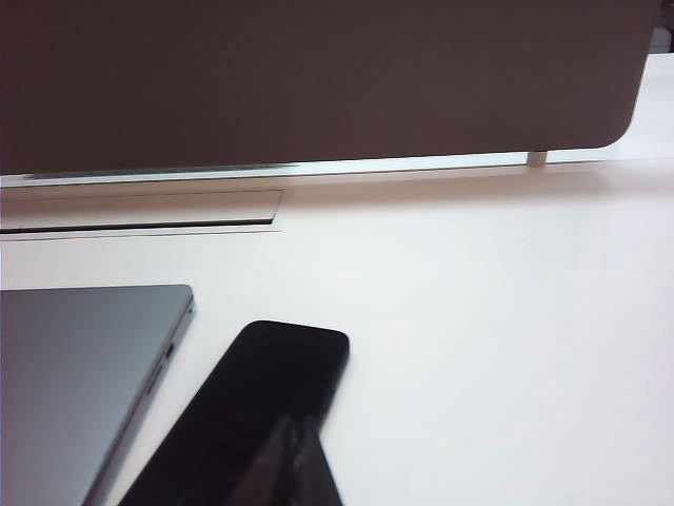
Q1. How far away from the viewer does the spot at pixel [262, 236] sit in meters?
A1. Its depth is about 0.494 m.

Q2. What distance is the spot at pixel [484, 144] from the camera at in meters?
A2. About 0.599 m.

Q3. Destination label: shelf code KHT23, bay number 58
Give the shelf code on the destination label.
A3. The shelf code is KHT23.

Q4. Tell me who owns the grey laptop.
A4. Can't tell from the photo.

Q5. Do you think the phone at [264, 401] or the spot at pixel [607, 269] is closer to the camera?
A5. The phone at [264, 401].

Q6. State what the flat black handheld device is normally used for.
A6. Making calls and sending messages.

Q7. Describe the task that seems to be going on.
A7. The gripper seems to be reaching for the black phone on the white desk.

